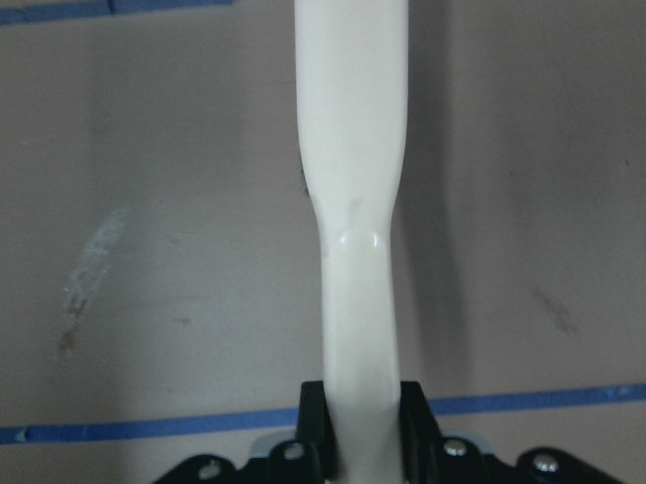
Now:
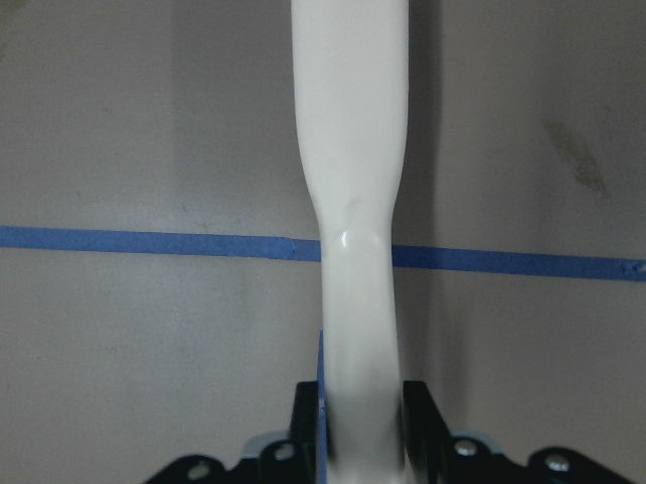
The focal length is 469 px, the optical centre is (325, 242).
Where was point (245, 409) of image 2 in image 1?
out of view
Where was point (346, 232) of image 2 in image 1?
moved
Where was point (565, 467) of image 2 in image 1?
on the gripper
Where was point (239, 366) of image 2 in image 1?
out of view
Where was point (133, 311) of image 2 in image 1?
out of view
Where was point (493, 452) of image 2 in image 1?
on the gripper
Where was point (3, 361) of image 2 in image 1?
out of view
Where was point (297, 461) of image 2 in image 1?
on the gripper
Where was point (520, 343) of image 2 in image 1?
hidden
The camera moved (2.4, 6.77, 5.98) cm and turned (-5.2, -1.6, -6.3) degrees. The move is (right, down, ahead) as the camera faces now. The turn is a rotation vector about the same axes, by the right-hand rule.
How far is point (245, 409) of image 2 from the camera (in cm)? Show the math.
Match in image 1: out of view, so can't triangulate
Depth ≈ 22.2 cm
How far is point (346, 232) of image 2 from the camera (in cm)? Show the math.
Match in image 1: it moved, so can't triangulate
Depth ≈ 14.7 cm
